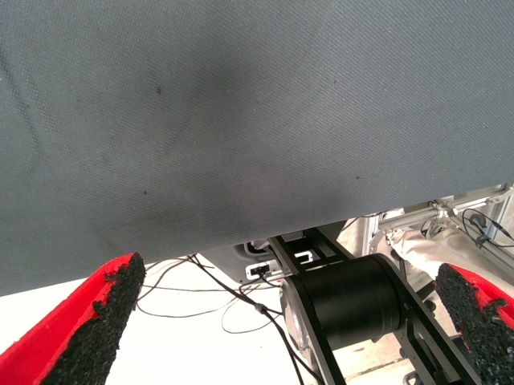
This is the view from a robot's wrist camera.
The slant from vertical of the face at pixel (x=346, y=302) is 39 degrees.
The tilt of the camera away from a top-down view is 33 degrees.
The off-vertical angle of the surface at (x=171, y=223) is 90 degrees.
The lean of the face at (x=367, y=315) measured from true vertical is 61 degrees.
